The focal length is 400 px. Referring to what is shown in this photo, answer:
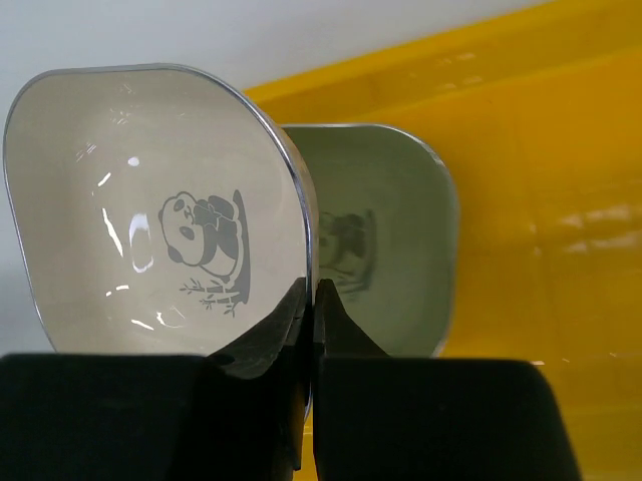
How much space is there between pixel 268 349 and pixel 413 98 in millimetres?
227

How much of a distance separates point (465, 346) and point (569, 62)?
19.4 centimetres

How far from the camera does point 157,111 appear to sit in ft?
0.525

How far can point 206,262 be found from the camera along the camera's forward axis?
175 millimetres

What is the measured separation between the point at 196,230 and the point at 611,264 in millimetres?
244

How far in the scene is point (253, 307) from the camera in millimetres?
170

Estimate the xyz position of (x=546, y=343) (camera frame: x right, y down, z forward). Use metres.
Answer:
(0.137, 0.067, 0.248)

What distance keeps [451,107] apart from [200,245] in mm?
192

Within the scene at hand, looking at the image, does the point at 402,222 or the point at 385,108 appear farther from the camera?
the point at 385,108

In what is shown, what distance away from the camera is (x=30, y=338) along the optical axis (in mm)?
343

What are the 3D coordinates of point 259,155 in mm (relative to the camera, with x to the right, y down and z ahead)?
(-27, -32, 153)

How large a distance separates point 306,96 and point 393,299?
0.134 m

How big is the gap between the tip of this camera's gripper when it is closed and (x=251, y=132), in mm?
64

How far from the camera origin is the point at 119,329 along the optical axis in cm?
18.9

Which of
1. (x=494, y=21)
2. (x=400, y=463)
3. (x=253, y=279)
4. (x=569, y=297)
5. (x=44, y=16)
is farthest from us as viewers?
(x=44, y=16)

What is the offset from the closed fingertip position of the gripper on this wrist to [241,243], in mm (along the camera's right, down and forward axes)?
(-32, -17, 17)

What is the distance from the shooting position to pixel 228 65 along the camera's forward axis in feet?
1.013

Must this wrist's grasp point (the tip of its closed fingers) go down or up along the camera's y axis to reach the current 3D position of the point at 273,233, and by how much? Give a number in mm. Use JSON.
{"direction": "up", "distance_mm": 21}

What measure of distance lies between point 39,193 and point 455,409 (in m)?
0.198

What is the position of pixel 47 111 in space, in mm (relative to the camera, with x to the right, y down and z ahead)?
(-113, -51, 156)

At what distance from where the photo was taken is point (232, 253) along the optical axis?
0.169m

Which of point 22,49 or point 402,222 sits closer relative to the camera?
point 402,222

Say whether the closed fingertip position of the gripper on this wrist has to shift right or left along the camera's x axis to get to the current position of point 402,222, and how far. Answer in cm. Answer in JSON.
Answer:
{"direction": "right", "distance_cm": 5.0}

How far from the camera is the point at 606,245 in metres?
0.242

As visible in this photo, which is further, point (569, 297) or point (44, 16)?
point (44, 16)

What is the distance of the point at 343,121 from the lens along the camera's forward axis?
280 millimetres

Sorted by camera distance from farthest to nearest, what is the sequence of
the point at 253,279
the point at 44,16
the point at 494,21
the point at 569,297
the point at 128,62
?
the point at 44,16
the point at 128,62
the point at 569,297
the point at 494,21
the point at 253,279
